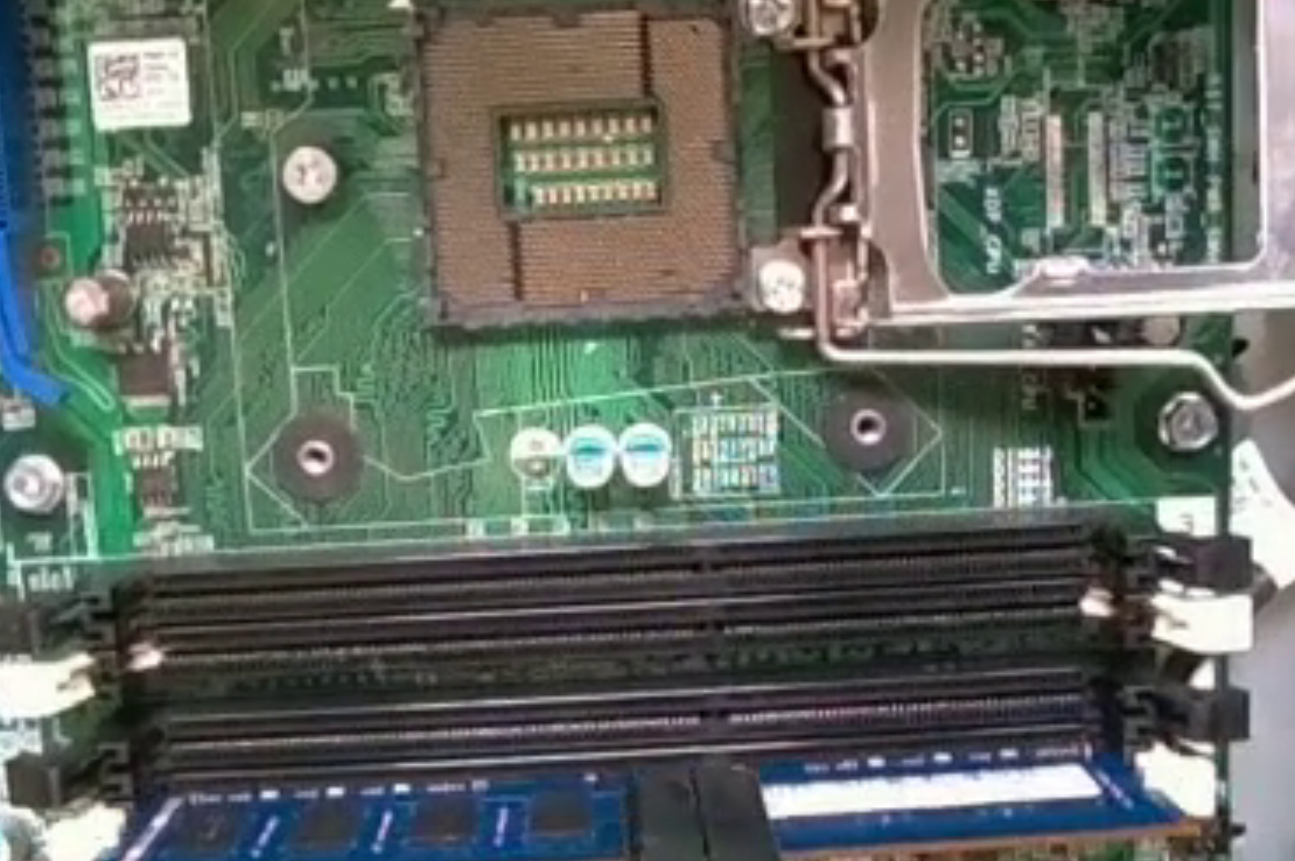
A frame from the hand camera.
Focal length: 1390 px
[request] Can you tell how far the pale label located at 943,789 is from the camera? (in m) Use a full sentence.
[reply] The pale label located at 943,789 is at a depth of 0.176 meters.
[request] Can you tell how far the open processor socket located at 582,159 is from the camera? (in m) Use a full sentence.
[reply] The open processor socket located at 582,159 is at a depth of 0.181 meters.
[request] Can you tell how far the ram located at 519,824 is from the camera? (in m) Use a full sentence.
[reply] The ram located at 519,824 is at a depth of 0.175 meters.
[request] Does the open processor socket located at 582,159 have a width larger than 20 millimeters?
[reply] Yes
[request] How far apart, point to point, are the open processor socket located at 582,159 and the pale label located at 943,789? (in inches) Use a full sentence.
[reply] The distance from the open processor socket located at 582,159 to the pale label located at 943,789 is 3.7 inches.
